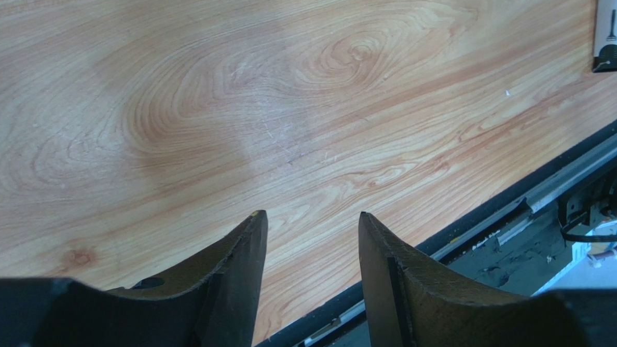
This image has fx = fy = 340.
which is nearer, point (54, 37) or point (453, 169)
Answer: point (54, 37)
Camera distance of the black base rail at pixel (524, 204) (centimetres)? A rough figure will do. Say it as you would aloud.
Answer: thirty-five centimetres
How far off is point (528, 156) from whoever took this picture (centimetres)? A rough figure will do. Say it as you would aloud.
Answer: thirty-three centimetres
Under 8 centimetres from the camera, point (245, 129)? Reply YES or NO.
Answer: NO
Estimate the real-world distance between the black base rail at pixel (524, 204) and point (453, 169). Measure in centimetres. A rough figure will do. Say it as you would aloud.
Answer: thirteen centimetres
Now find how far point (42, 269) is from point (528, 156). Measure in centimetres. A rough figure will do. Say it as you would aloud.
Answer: thirty-nine centimetres
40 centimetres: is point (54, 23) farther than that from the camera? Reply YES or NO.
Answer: NO
